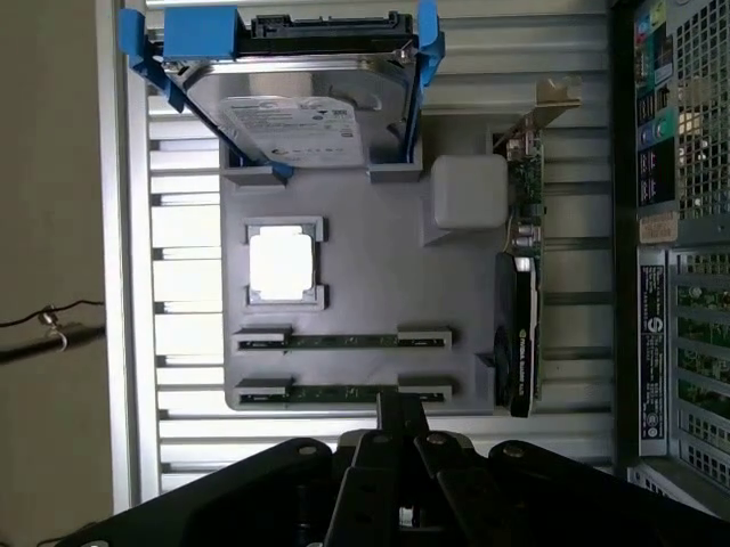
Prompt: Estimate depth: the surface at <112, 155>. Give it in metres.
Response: 0.326 meters.

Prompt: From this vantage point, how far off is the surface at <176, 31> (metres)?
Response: 0.162 meters.

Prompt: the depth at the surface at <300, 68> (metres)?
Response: 0.172 meters.

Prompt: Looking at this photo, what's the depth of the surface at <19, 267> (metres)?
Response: 1.213 meters.

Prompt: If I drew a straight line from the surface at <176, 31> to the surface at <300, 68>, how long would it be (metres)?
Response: 0.046 meters.

